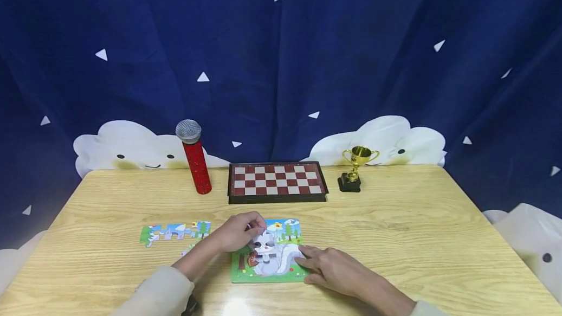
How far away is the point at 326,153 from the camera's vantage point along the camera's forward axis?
681 millimetres

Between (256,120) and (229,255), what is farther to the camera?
(256,120)

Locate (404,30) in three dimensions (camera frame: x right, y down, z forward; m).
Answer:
(0.207, -0.239, 0.462)

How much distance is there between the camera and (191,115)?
1.814 feet

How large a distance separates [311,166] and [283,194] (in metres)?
0.124

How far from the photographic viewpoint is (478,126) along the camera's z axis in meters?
0.696

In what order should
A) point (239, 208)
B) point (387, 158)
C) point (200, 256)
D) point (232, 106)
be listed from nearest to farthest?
point (200, 256)
point (232, 106)
point (239, 208)
point (387, 158)

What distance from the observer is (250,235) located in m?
0.474

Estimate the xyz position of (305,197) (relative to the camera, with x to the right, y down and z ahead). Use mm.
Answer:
(56, 103, 625)

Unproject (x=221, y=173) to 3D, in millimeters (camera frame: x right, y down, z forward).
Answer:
(-162, 48, 692)

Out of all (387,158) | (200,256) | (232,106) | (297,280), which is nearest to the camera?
(200,256)

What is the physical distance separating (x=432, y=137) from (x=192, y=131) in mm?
582

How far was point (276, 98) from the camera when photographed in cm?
53.3

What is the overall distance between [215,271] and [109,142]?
16.62 inches

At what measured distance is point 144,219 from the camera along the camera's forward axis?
1.854 ft

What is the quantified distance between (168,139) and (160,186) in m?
0.148

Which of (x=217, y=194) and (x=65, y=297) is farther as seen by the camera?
(x=217, y=194)

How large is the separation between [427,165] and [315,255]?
48.2cm

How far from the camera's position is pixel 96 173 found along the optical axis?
66.0 cm

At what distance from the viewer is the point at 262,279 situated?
484 mm

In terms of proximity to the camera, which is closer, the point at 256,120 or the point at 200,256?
the point at 200,256

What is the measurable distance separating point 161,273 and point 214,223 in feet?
0.747

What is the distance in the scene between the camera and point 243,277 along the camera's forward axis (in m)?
0.482
